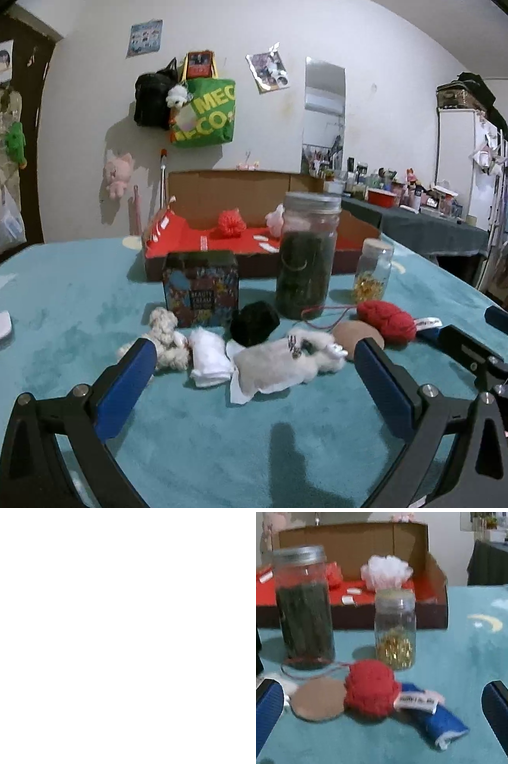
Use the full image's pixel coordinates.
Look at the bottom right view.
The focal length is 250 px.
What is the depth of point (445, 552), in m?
1.388
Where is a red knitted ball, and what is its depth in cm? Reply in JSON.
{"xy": [371, 690], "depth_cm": 18.6}
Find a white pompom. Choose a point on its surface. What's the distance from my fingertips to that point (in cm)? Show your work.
Where the fingertips would meet: at (383, 680), depth: about 12.9 cm
White pompom: at (388, 571), depth: about 47.5 cm
Ahead = object depth - fingertip depth = 47.5 - 12.9 = 34.6 cm
Right of the fingertips: about 1.2 cm
Down from the fingertips: about -11.5 cm
Straight-line distance = sqrt(ahead^2 + right^2 + down^2) = sqrt(34.6^2 + 1.2^2 + (-11.5)^2) = 36.5 cm
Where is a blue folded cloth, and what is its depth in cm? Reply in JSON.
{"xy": [438, 720], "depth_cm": 16.5}
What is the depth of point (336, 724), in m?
0.183
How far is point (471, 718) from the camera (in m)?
0.181
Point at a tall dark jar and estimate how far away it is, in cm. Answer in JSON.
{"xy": [305, 607], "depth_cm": 23.4}
